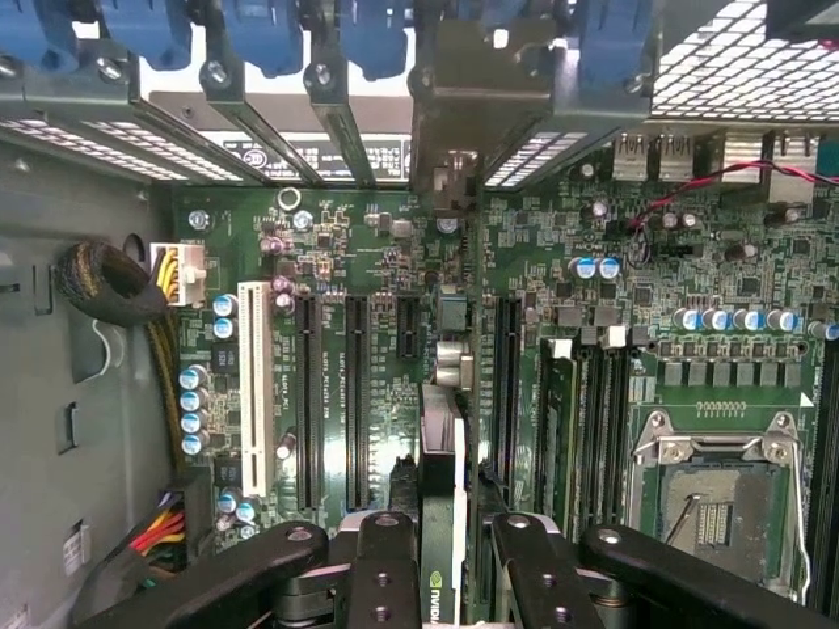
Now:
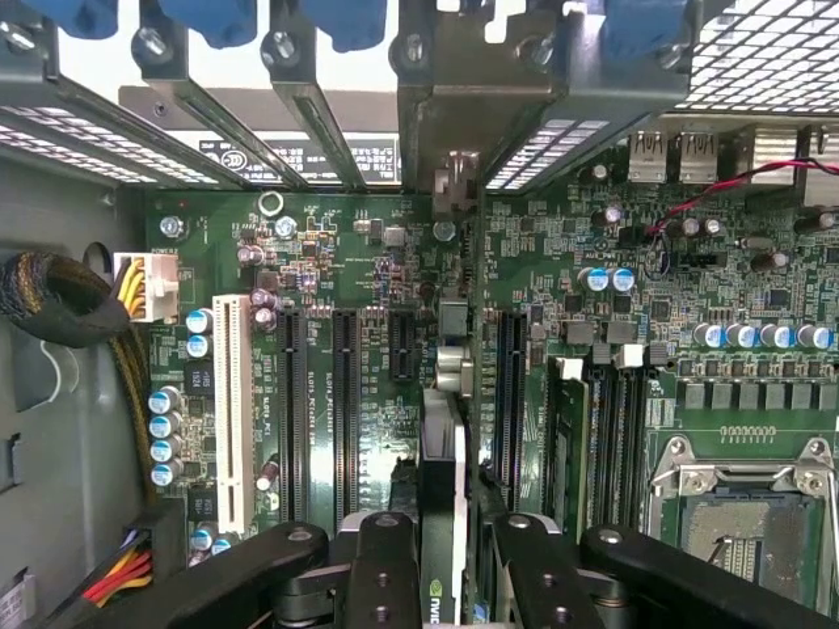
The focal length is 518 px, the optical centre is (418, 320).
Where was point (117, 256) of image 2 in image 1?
[153, 246]
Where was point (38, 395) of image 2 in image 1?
[90, 369]
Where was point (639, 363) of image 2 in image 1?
[622, 344]
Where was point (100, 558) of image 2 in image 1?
[140, 516]
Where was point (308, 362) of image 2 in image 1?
[323, 343]
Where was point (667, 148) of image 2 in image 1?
[648, 149]
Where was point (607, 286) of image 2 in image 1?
[594, 274]
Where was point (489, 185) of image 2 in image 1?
[487, 182]
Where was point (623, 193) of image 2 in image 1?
[609, 189]
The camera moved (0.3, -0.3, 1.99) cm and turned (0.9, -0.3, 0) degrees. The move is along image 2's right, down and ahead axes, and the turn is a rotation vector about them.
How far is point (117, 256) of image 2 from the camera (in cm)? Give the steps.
Match in image 1: (153, 246)
Lens distortion: small
Corrected for the turn = (153, 246) rotated by (-0.9, 0.3, 0) degrees = (157, 254)
Parallax in x = 157 - 117 = 40 px
Pixels from centre = 157 - 418 = -261 px
Depth = (focal length · move right - pixels from centre · move ahead) / parallax = (518 · 0.3 - (-261) · 1.99) / 40 = (155.4 - (-519.39)) / 40 = 674.79 / 40 = 16.9 cm
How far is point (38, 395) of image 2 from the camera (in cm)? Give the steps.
Match in image 1: (90, 369)
Lens distortion: small
Corrected for the turn = (90, 369) rotated by (-0.9, 0.3, 0) degrees = (93, 377)
Parallax in x = 93 - 38 = 55 px
Pixels from centre = 93 - 418 = -325 px
Depth = (focal length · move right - pixels from centre · move ahead) / parallax = (518 · 0.3 - (-325) · 1.99) / 55 = (155.4 - (-646.75)) / 55 = 802.15 / 55 = 14.6 cm
